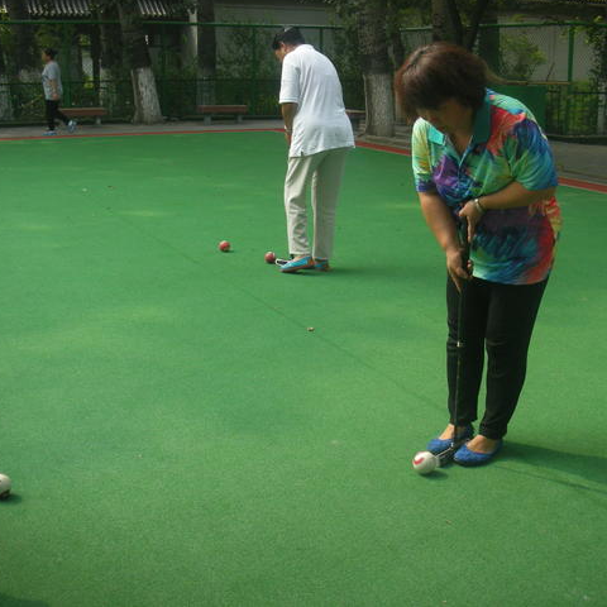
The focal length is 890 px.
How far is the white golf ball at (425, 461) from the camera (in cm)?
295.8
